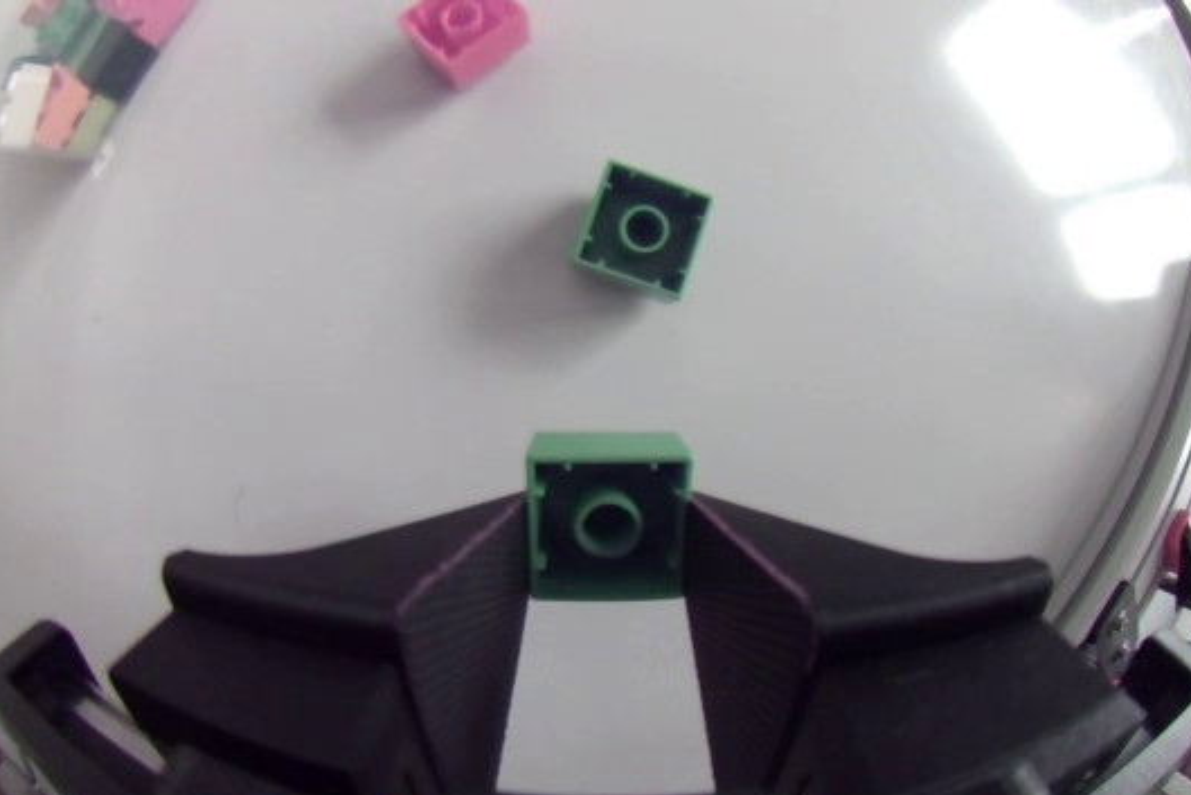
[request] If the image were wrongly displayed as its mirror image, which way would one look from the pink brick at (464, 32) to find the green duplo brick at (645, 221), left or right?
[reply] Left.
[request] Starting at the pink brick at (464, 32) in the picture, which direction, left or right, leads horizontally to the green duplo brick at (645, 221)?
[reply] Right.
